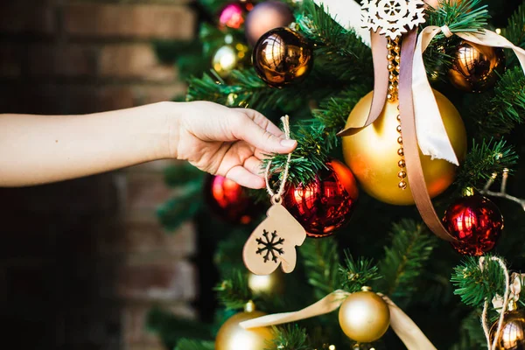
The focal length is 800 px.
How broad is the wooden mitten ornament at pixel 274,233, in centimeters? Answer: 6 cm.
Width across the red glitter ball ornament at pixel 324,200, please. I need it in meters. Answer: 0.08 m.
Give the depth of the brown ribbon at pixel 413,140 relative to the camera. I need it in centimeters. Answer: 85 cm.
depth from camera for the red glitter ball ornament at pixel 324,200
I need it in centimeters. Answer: 90 cm.
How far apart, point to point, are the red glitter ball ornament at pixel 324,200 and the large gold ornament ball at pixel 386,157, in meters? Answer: 0.08 m.
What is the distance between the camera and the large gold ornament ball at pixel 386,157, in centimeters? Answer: 88 cm.
